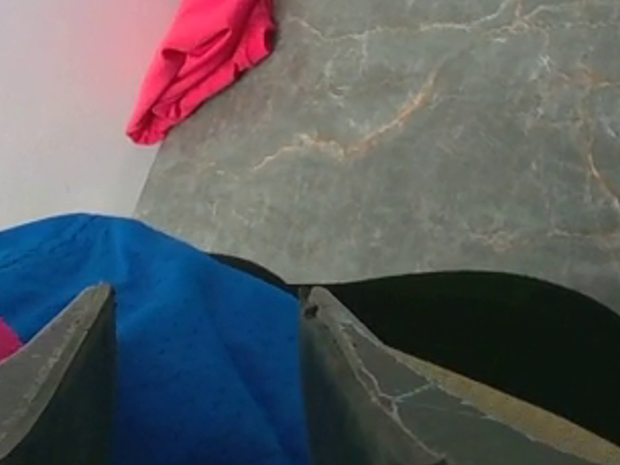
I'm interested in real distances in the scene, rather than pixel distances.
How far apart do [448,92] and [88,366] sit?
1.135 ft

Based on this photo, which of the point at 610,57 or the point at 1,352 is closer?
the point at 1,352

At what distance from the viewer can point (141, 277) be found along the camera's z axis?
177 millimetres

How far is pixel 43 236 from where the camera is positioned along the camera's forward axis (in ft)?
0.64

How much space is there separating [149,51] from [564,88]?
507 mm

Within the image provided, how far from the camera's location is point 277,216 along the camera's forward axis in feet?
1.74

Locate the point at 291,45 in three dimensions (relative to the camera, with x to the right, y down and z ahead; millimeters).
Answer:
(-14, -136, 577)

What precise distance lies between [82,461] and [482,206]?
12.04 inches

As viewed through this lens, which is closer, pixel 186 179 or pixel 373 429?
pixel 373 429

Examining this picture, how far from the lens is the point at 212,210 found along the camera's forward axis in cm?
61.1

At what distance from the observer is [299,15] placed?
1.896ft

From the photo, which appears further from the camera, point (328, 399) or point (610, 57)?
point (610, 57)

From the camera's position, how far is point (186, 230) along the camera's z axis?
25.19 inches

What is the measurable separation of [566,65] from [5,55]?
1.762 ft

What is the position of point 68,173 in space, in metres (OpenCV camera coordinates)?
(-0.244, -0.059, 0.777)

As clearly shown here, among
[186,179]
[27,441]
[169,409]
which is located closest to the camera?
[27,441]

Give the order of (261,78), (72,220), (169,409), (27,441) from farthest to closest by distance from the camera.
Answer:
(261,78) → (72,220) → (169,409) → (27,441)

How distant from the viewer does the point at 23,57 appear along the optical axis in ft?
2.37

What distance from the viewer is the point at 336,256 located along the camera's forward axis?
1.531 feet

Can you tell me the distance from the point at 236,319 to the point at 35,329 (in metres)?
0.04

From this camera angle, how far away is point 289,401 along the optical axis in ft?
0.56

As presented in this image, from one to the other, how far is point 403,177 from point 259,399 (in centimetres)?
28.7

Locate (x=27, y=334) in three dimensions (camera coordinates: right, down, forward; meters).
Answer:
(-0.060, 0.022, 0.162)
